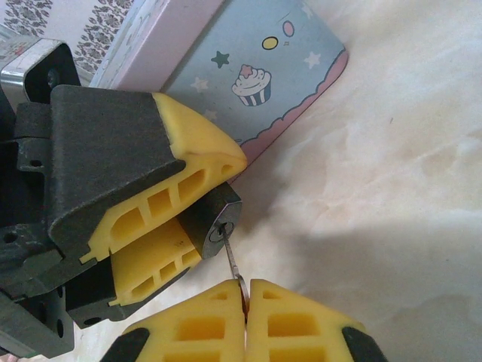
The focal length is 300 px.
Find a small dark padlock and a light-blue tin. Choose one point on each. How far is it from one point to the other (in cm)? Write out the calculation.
Small dark padlock: at (209, 217), depth ≈ 11.4 cm
Light-blue tin: at (256, 68), depth ≈ 12.1 cm
Offset in the image plane ≈ 6.3 cm
Depth offset = 12.1 − 11.4 = 0.7 cm
Straight-line distance = √(offset in the image plane² + depth offset²) = √(6.3² + 0.7²) = 6.3 cm
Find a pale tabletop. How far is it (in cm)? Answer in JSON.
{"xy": [392, 151], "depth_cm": 9.8}
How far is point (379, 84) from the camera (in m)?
0.11
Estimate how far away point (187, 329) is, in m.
0.07
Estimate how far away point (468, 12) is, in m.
0.10
